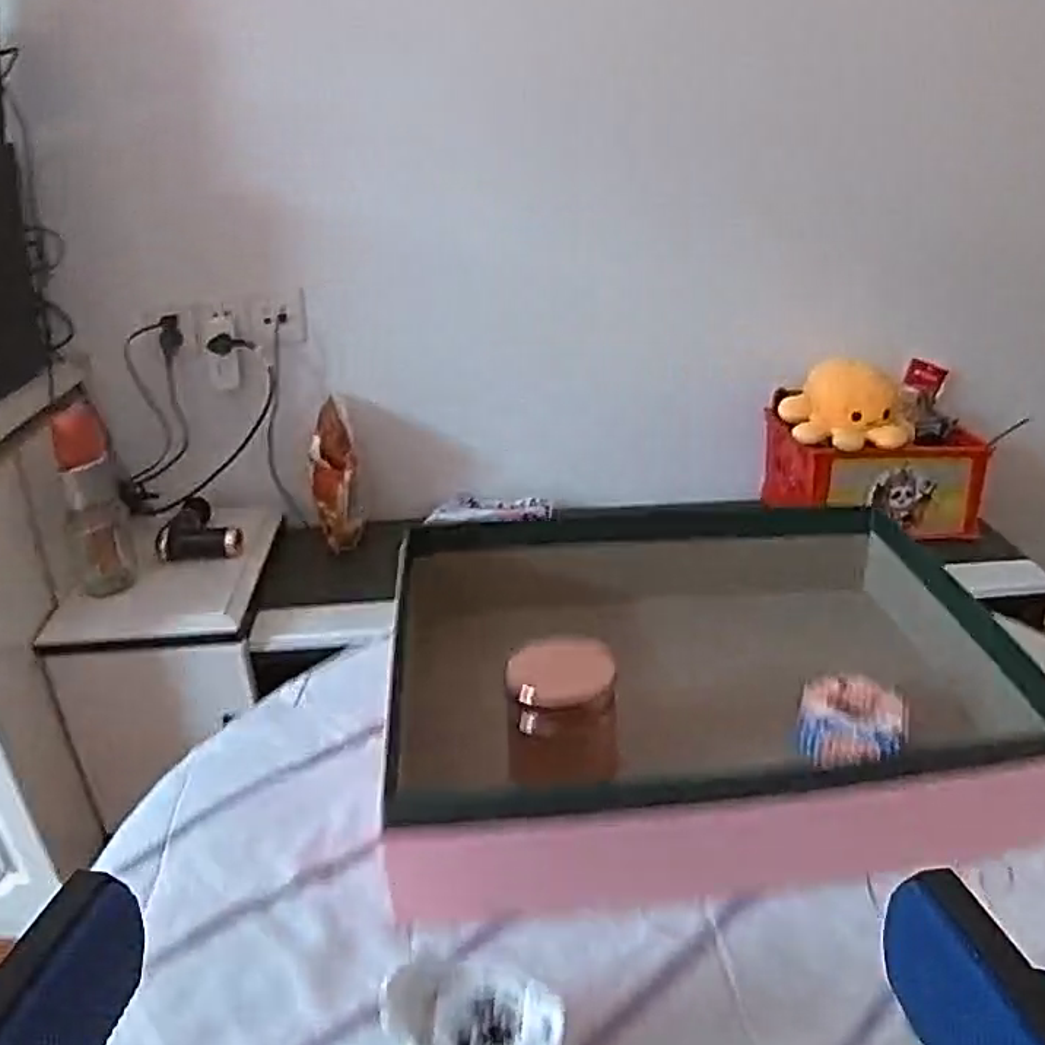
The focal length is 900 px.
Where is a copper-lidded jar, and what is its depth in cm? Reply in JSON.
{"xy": [564, 680], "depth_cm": 36.0}
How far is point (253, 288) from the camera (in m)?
1.28
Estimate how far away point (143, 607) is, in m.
1.16
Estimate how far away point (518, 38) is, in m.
1.14
